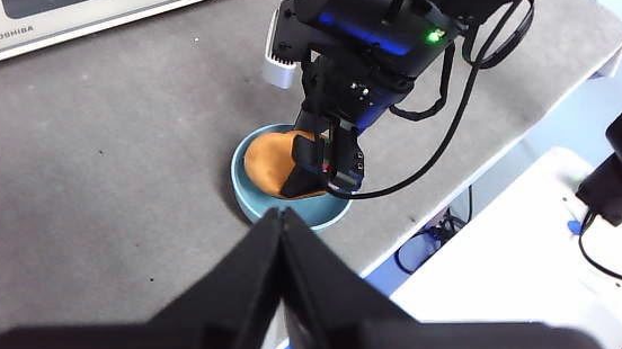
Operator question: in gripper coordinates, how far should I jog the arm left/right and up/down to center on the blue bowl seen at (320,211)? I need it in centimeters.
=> Shift 3.8 centimetres right and 18.4 centimetres down.
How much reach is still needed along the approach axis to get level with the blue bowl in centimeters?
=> Roughly 32.8 centimetres.
